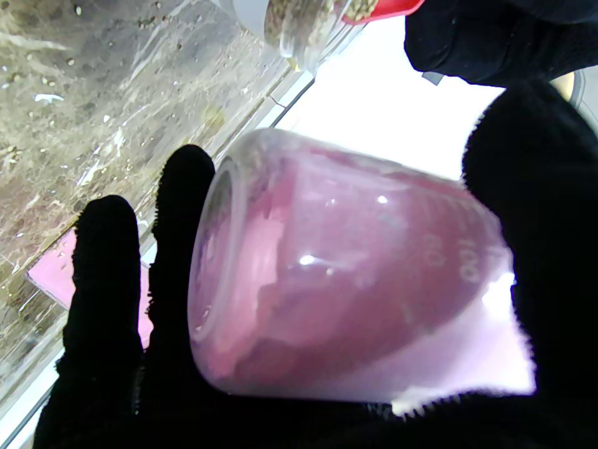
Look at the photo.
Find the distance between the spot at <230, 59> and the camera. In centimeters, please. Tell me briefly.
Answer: From the viewpoint of this photo, the spot at <230, 59> is 29.5 centimeters away.
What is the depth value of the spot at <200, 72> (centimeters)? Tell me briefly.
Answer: Along the camera's viewing axis, the spot at <200, 72> is 25.6 centimeters out.
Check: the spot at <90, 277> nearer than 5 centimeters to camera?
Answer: No
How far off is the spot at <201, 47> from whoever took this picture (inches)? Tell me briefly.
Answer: From where the picture was taken, the spot at <201, 47> is about 9.1 inches away.
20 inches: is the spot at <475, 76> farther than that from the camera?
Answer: No
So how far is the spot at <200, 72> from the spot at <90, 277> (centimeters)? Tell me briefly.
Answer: A string stretched from the spot at <200, 72> to the spot at <90, 277> would measure 20.1 centimeters.
